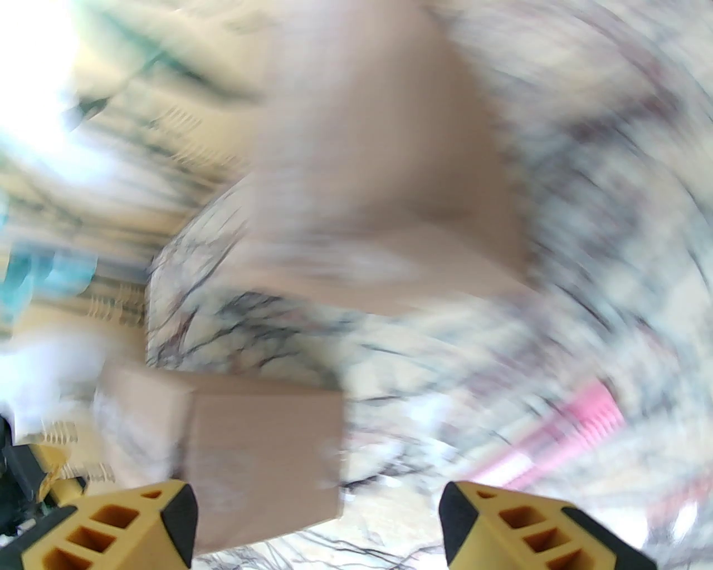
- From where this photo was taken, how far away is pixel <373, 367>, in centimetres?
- ~32.6 cm
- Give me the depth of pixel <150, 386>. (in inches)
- ~10.1 in
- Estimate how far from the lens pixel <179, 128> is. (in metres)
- ~0.473 m
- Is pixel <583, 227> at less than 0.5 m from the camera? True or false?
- True
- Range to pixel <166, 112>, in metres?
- ~0.438 m
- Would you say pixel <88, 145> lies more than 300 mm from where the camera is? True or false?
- True
